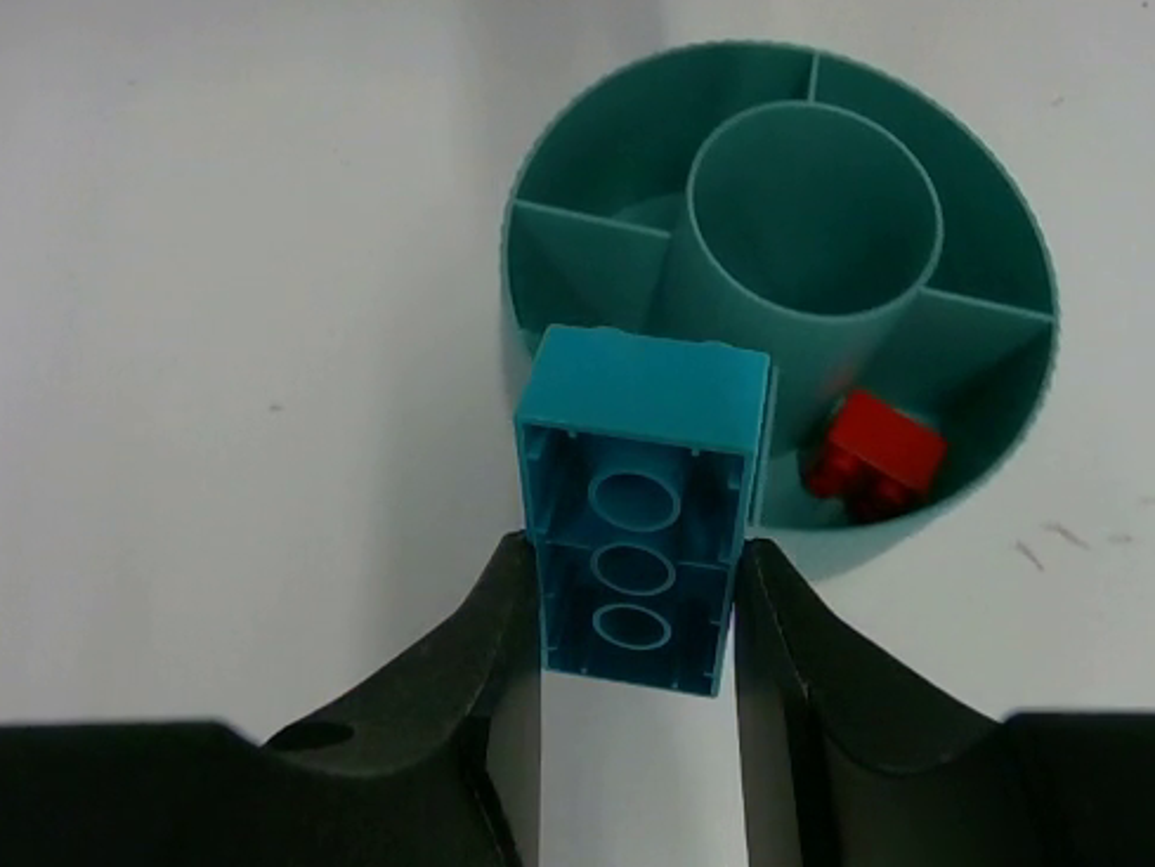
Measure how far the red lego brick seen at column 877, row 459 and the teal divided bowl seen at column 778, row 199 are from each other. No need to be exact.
8 cm
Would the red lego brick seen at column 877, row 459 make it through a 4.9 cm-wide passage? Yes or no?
yes
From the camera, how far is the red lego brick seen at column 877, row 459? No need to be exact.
26 cm
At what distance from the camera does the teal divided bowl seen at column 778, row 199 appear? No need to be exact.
26 cm
